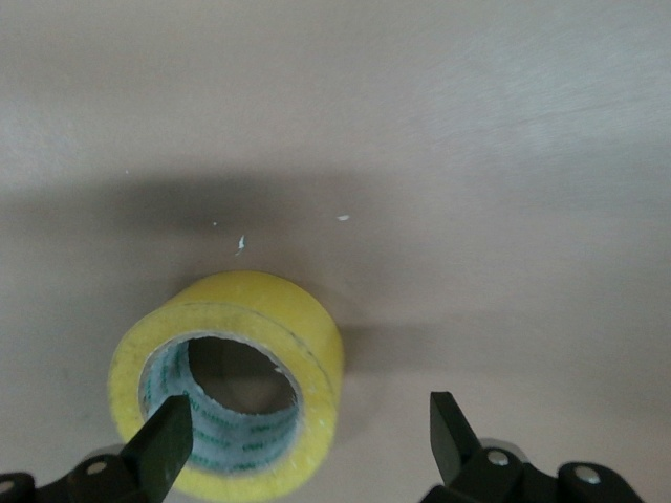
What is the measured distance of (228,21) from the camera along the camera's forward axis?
0.189 m

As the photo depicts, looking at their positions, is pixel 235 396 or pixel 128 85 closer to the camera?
pixel 128 85

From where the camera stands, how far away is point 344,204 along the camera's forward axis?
204mm

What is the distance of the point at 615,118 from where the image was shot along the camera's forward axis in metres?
0.184

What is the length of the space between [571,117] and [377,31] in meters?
0.098

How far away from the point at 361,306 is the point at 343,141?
0.085 meters

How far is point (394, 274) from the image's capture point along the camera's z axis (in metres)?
0.210

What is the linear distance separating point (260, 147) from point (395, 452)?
18.6cm

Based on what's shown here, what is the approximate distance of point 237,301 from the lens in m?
0.177

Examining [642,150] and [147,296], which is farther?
[147,296]

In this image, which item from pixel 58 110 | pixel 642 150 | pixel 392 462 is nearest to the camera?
pixel 642 150

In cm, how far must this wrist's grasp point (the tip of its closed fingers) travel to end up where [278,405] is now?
7.8

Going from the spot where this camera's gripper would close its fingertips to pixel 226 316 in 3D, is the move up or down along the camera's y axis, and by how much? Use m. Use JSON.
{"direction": "up", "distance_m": 0.033}

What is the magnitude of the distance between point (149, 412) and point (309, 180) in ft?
0.445

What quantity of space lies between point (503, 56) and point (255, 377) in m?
0.207

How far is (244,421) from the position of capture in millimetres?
231

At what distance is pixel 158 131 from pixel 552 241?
204 millimetres

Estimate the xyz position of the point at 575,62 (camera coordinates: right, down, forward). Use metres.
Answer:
(0.106, -0.086, 0.180)

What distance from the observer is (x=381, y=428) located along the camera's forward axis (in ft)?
0.758

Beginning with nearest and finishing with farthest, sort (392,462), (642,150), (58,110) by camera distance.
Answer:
(642,150) < (58,110) < (392,462)

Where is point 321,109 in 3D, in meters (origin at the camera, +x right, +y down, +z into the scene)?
(-0.008, -0.069, 0.194)

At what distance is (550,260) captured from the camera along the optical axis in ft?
0.660

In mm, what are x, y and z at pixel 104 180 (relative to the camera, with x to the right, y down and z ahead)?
(-124, -38, 213)

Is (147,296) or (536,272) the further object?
(147,296)

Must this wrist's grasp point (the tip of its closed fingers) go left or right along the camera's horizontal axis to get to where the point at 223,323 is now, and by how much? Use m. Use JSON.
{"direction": "left", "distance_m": 0.038}

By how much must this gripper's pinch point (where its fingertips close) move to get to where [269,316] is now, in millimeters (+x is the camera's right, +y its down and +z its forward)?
(-18, -32, 10)

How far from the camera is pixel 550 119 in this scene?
0.186 m
